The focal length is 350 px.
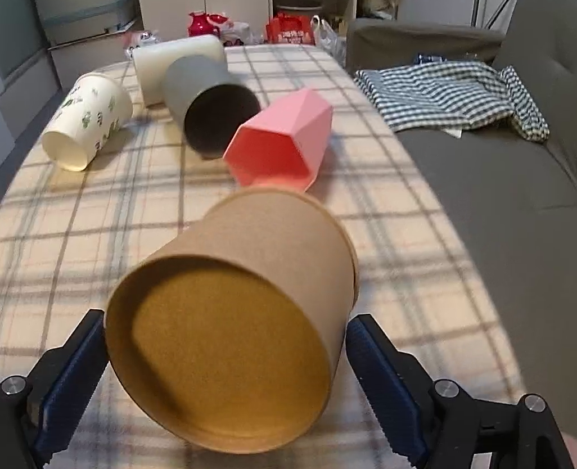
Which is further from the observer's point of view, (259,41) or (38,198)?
(259,41)

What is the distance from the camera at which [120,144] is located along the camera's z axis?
310 millimetres

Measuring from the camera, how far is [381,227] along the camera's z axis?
0.25 metres

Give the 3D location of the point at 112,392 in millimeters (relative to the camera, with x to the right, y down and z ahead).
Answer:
(-93, 89, 159)

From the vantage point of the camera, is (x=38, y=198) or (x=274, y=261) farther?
(x=38, y=198)

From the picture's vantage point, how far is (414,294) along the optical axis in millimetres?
213

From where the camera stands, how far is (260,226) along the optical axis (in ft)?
0.36

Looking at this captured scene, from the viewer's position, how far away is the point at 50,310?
0.19 m

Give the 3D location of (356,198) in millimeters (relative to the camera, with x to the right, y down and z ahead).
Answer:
(54, -28, 270)

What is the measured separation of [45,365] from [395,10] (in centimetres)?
236.5

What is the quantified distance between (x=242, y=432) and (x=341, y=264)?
0.07 m

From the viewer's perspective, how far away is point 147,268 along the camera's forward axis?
0.09m

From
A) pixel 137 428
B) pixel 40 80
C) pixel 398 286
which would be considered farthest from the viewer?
pixel 40 80

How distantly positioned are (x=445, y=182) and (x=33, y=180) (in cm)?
64.8

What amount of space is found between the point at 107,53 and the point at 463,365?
200.8 centimetres

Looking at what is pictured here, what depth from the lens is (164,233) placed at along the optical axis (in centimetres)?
23.8

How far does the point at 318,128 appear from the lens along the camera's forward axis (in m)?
0.25

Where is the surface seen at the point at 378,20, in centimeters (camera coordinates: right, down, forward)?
(30.0, -63.6, 88.5)

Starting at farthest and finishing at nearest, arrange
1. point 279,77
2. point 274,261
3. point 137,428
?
point 279,77, point 137,428, point 274,261

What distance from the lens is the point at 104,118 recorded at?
275 mm

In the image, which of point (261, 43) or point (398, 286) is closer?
point (398, 286)

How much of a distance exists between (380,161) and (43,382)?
297mm

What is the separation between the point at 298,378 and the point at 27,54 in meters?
2.03
